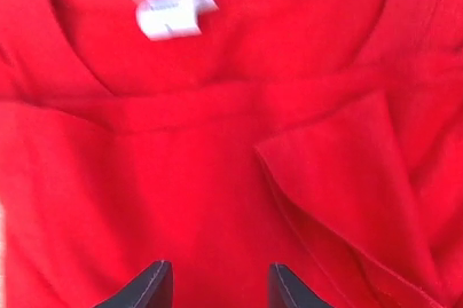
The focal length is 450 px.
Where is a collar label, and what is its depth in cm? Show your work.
Location: (173, 12)
Endpoints: (136, 19), (216, 6)
Size in the image = √((216 − 136)² + (19 − 6)²) = 81 px
True size ≈ 3.7 cm
Distance from the camera = focal length × true size / size in the image = 450 × 3.7 / 81 = 20.6 cm
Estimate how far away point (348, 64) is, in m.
0.181
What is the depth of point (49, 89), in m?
0.221
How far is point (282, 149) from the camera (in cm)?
18.5
